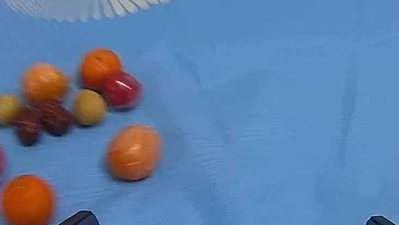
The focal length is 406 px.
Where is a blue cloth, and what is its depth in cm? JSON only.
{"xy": [344, 110], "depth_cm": 33.2}
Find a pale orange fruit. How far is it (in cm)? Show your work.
Position in the image: (134, 152)
Edges: (105, 153), (161, 153)
Size in the image = 161 − 105 = 56 px
Actual size ≈ 3.8 cm
Distance from the camera = focal length × actual size ÷ size in the image = 406 × 3.8 ÷ 56 = 27.6 cm
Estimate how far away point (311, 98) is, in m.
0.344
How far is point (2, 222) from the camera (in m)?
0.224
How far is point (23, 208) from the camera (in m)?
0.216
